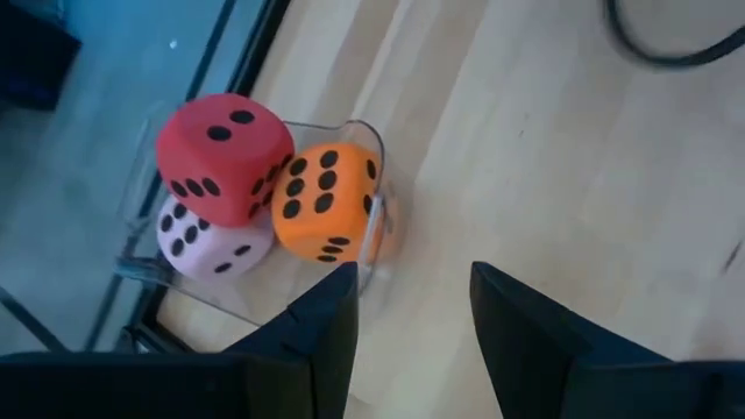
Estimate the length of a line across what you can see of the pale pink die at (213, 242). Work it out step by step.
Physical size ≈ 10.8 cm
Opposite edges: (156, 235), (269, 249)
Size in pixels = √((269 − 156)² + (249 − 235)²) = 114 px
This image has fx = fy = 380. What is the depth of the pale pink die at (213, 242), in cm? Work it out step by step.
Depth = focal length × physical size ÷ size in pixels = 380 × 10.8 ÷ 114 = 36.0 cm
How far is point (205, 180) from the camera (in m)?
0.298
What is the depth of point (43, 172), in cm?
201.1
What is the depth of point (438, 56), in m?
0.387
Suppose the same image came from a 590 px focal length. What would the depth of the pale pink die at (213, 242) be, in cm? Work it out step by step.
Depth = focal length × physical size ÷ size in pixels = 590 × 10.8 ÷ 114 = 55.9 cm
